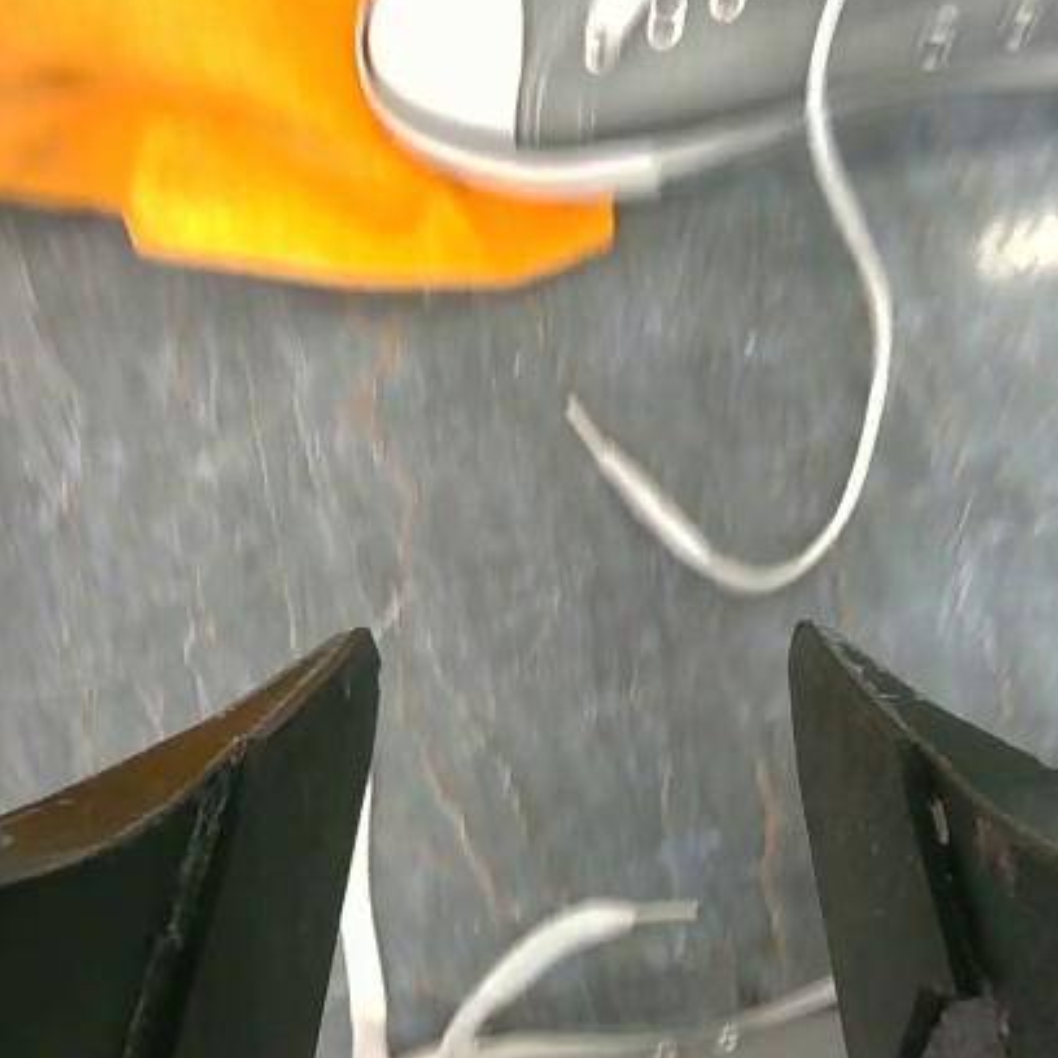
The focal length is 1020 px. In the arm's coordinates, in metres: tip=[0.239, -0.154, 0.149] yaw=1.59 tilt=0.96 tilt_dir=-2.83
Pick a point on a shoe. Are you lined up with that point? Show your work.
Shoe: pixel (553, 45)
Spot straight below the gripper: (783, 606)
Offset right in the picture ≈ -0.044 m
Offset up in the picture ≈ 0.141 m
Picture right, in the arm's axes = (cos(yaw), sin(yaw)) = (cos(1.59), sin(1.59)) = (-0.019, 1.000)
Picture up, in the arm's axes = (-sin(yaw), cos(yaw)) = (-1.000, -0.019)
Move = offset right × picture right + offset up × picture up = -0.044 × (-0.019, 1.000) + 0.141 × (-1.000, -0.019) = (-0.140, -0.047) m
New position = tip + move = (0.239, -0.154) + (-0.140, -0.047) = (0.099, -0.201) m
Distance to move = √((-0.140)² + (-0.047)²) = 0.148 m
Lined up (within 0.02 m)? 0.148 ≥ 0.02, so no
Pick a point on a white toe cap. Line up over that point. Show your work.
White toe cap: pixel (449, 16)
Spot straight below the gripper: (783, 606)
Offset right in the picture ≈ -0.075 m
Offset up in the picture ≈ 0.155 m
Picture right, in the arm's axes = (cos(yaw), sin(yaw)) = (cos(1.59), sin(1.59)) = (-0.019, 1.000)
Picture up, in the arm's axes = (-sin(yaw), cos(yaw)) = (-1.000, -0.019)
Move = offset right × picture right + offset up × picture up = -0.075 × (-0.019, 1.000) + 0.155 × (-1.000, -0.019) = (-0.154, -0.078) m
New position = tip + move = (0.239, -0.154) + (-0.154, -0.078) = (0.085, -0.232) m
Distance to move = √((-0.154)² + (-0.078)²) = 0.173 m
Lined up to begin with (within 0.02 m)? 0.173 ≥ 0.02, so no
